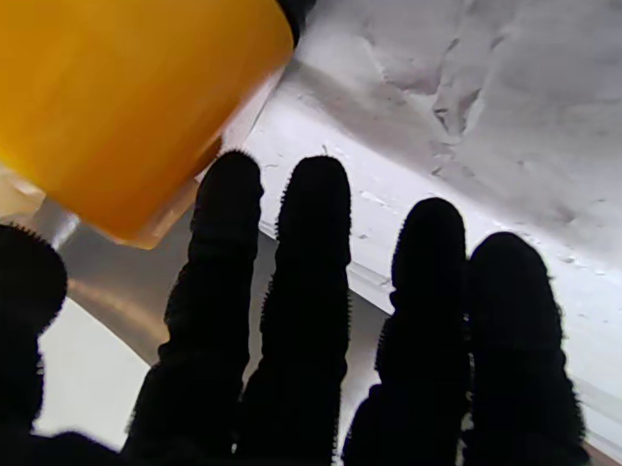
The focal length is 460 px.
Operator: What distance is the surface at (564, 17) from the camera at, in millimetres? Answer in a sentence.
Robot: It's 86 millimetres away.
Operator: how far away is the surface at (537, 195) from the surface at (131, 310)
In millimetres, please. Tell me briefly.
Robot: ~435 millimetres
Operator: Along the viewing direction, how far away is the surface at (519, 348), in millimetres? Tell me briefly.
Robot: Estimated at 93 millimetres.
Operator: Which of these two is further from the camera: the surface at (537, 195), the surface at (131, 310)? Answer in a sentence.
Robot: The farther one is the surface at (131, 310).
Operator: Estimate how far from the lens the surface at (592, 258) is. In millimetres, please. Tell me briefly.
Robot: 150 millimetres or so.
